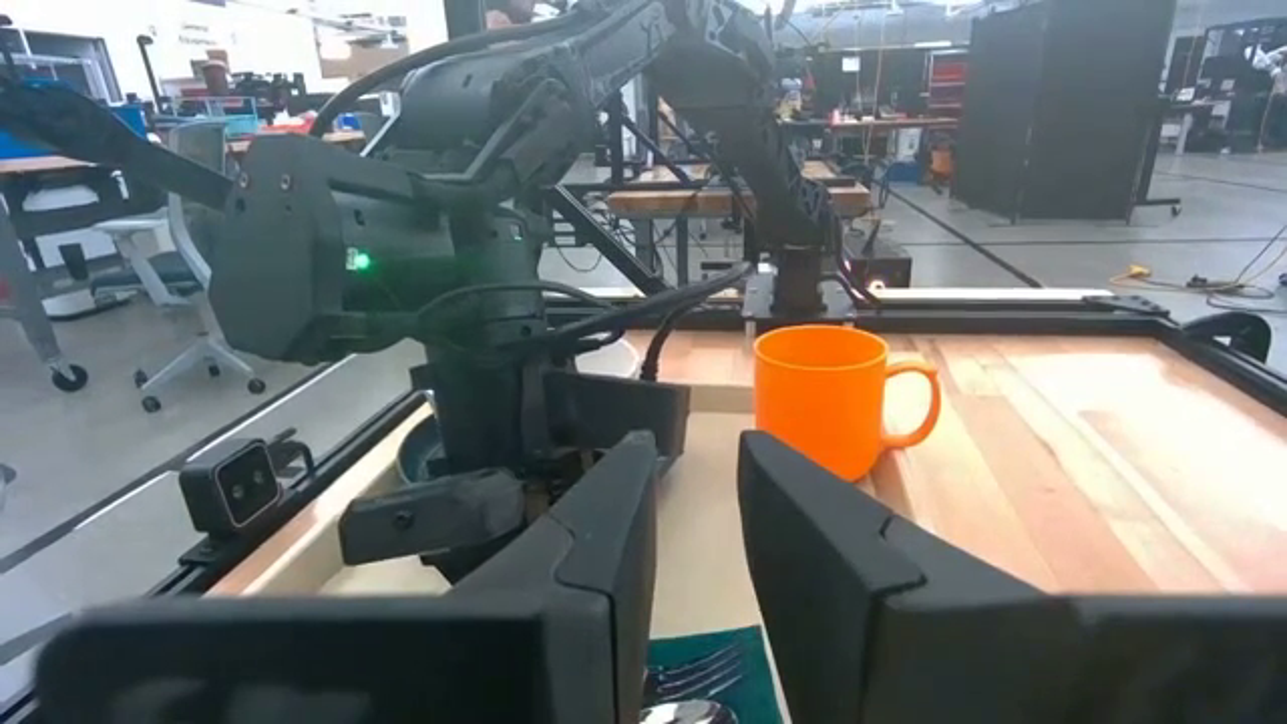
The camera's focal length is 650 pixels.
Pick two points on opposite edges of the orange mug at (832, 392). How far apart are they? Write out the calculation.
Physical size ≈ 13.1 cm
Edge pixels: (754, 349), (921, 441)
Size in the image = √((921 - 754)² + (441 - 349)²) = 191 px
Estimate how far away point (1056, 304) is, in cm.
75.0
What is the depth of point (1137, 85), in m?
4.927
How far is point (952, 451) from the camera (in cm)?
47.6
